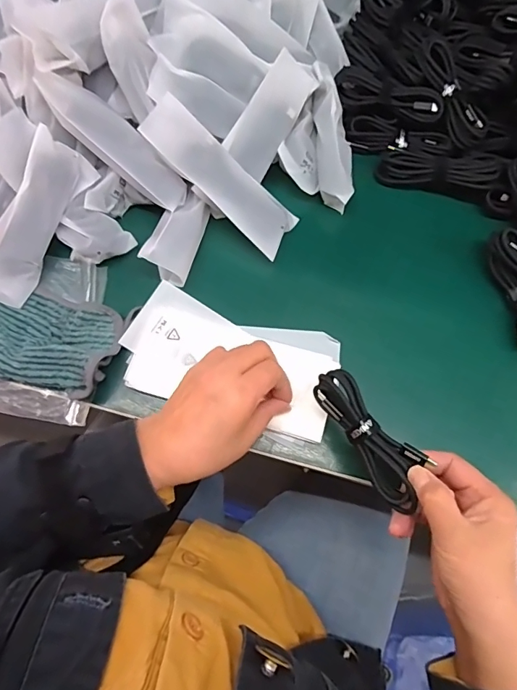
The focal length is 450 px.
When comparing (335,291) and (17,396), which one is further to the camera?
(335,291)

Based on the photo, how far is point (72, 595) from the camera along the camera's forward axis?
0.213 metres

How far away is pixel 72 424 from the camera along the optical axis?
0.377m

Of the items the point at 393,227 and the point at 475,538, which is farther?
the point at 393,227

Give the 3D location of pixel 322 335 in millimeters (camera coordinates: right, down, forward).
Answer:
(58, -9, 404)

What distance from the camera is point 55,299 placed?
40.8 cm

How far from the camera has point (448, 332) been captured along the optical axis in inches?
16.40

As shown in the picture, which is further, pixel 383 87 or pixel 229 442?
pixel 383 87

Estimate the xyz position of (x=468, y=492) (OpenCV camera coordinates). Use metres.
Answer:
(0.146, 0.103, 0.311)

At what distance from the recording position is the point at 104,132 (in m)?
0.386

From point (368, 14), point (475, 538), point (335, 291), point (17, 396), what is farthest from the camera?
point (368, 14)

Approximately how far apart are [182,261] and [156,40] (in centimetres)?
19.3

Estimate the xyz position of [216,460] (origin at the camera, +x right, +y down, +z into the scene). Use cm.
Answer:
(-3.0, 8.3, 31.9)

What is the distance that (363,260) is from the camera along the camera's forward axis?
17.31 inches

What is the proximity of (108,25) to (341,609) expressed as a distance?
0.553 m

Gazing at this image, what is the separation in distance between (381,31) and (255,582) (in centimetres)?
55.6

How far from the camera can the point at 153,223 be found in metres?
0.431

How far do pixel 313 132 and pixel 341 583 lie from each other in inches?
17.84

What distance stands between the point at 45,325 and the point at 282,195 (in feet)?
0.838

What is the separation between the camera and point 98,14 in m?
0.355

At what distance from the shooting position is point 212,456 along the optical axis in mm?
315

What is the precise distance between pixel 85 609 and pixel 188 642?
51 millimetres

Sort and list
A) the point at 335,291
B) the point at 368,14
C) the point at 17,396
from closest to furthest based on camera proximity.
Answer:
the point at 17,396, the point at 335,291, the point at 368,14
